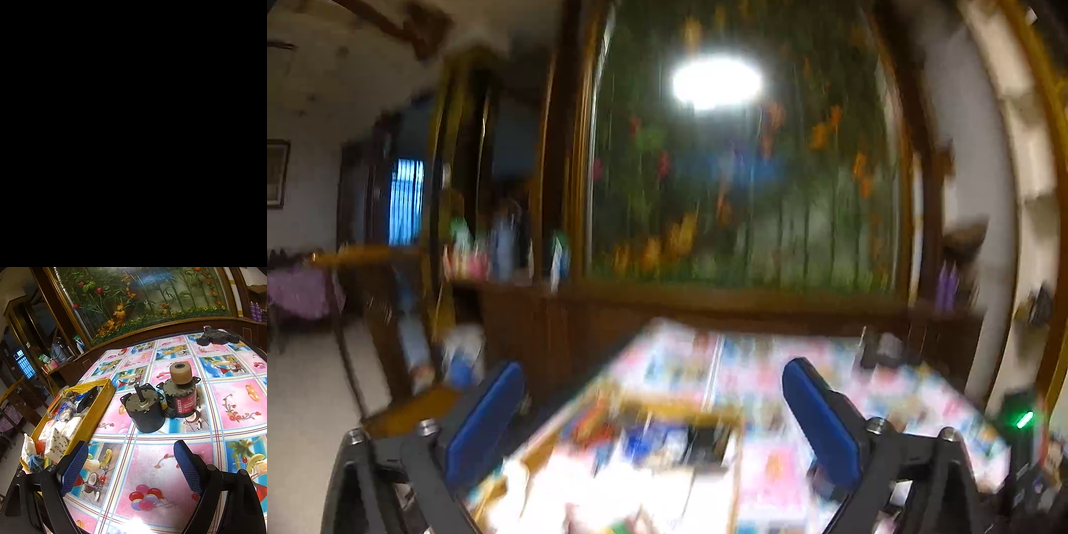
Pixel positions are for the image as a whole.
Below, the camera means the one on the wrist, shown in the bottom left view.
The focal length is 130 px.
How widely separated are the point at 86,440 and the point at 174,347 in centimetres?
46.0

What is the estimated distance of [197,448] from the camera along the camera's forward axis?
15.9 centimetres

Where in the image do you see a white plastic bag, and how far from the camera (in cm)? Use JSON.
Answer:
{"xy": [27, 450], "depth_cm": 21.2}

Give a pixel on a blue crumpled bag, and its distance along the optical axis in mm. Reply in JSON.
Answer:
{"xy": [35, 461], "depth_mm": 192}

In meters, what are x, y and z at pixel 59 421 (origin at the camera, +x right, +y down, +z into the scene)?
(-0.204, 0.055, 0.305)

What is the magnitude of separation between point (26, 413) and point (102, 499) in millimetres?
1111

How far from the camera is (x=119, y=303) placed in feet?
3.450

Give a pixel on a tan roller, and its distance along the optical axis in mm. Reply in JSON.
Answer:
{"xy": [179, 372], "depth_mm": 163}

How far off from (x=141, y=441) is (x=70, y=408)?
21.2 centimetres

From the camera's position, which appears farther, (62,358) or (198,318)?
(62,358)

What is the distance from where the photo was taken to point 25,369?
2.727 metres

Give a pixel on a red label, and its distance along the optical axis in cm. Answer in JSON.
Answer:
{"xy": [182, 400], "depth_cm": 18.6}

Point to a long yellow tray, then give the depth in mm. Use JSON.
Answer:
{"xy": [96, 414], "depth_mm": 282}

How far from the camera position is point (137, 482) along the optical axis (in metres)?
0.154

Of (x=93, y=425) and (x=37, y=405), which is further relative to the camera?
(x=37, y=405)

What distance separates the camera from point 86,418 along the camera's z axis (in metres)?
0.251

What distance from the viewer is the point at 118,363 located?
53.6 cm

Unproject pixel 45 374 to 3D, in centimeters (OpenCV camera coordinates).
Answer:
(-147.1, -46.7, 172.0)

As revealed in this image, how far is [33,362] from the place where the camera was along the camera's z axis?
1664 mm

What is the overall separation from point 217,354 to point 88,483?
1.576ft

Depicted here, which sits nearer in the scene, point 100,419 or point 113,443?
point 113,443

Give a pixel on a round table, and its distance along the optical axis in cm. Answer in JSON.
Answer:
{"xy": [170, 464], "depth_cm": 15.8}

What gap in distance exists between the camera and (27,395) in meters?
2.332
